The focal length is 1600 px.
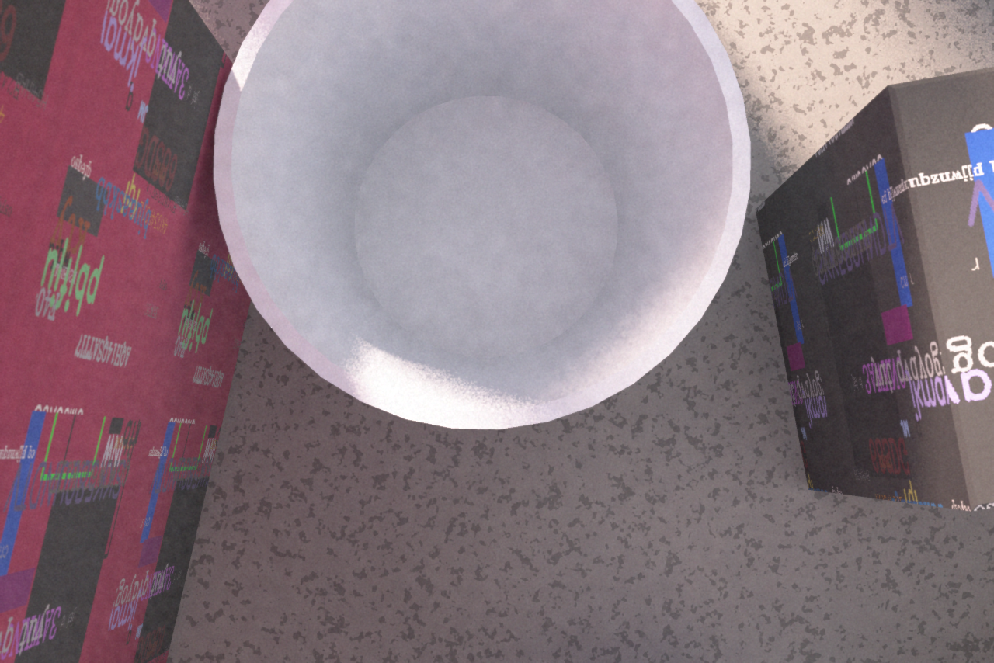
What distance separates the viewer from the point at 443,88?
13.50 inches

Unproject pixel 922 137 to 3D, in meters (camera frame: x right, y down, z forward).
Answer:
(0.061, -0.028, 0.230)

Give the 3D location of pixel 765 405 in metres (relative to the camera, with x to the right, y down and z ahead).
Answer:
(0.059, 0.016, 0.349)

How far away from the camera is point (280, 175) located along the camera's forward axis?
296mm

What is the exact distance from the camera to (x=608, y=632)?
13.61 inches

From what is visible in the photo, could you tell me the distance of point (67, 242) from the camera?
0.676 feet

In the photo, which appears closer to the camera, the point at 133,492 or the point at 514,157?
the point at 133,492

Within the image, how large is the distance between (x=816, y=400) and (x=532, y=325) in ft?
0.209

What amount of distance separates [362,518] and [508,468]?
34mm

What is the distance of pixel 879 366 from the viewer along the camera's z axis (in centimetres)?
26.5

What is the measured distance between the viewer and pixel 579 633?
1.134 feet

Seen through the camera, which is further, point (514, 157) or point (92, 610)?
point (514, 157)

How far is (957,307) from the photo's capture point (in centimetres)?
22.8

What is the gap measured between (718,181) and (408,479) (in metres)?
0.109

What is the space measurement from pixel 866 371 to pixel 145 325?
12.2 cm

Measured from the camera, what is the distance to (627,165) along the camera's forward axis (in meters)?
0.333

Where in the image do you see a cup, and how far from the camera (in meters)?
(481, 195), 0.349 meters

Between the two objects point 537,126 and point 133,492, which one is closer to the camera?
point 133,492
